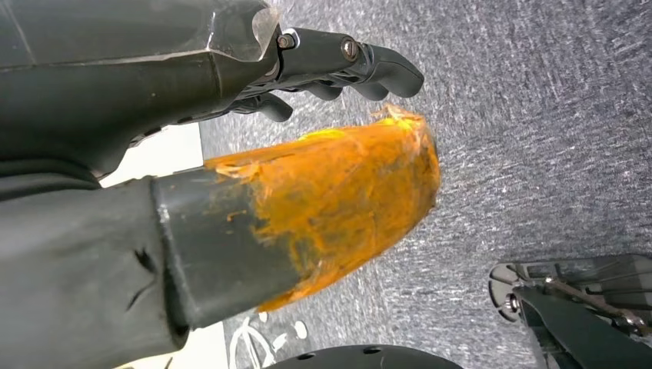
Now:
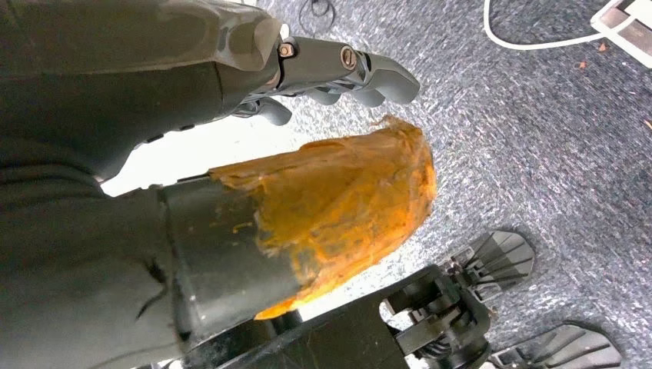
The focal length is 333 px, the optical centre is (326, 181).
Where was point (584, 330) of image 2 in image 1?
out of view
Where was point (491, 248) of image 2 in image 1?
[624, 275]
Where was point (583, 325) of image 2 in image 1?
out of view
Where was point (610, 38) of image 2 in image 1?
out of view
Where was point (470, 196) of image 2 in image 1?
[624, 197]
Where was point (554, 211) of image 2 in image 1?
out of view
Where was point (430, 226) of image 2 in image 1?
[538, 212]
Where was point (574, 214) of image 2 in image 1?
out of view
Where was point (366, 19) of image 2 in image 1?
out of view
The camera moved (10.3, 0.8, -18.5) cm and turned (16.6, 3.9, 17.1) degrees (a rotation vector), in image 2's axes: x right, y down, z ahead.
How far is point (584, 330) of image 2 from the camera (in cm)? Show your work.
In image 1: out of view, so can't triangulate
Estimated depth ≈ 53.6 cm
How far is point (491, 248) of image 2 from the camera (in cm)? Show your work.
In image 1: (624, 275)
Lens distortion: small
With the camera's turn undone = (624, 275) rotated by (-16.6, -3.9, -17.1) degrees = (638, 283)
Shift in x = 638 - 491 = 147 px
Pixels from centre = 638 - 326 = 312 px
Depth = (focal length * move right - pixels from centre * move ahead) / shift = (333 * 10.3 - 312 * (-18.5)) / 147 = (3429.9 - (-5772)) / 147 = 9201.9 / 147 = 62.6 cm
